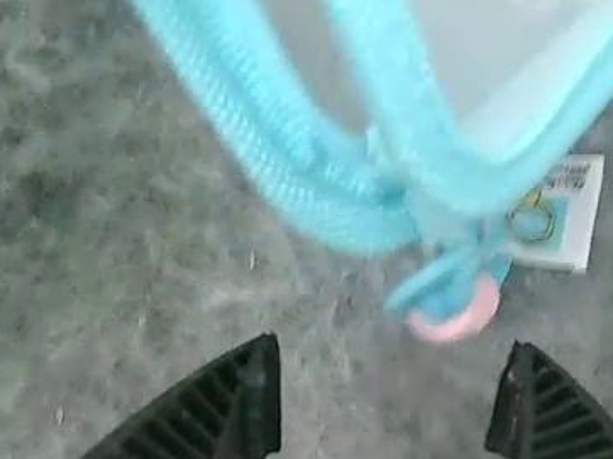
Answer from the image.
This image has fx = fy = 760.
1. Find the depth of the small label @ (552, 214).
20.1 centimetres
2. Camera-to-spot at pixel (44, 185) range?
18.8 centimetres
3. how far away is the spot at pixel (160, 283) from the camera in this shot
18.9 centimetres
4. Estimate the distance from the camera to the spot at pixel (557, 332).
19.9 centimetres
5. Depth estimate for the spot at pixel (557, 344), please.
19.9 centimetres
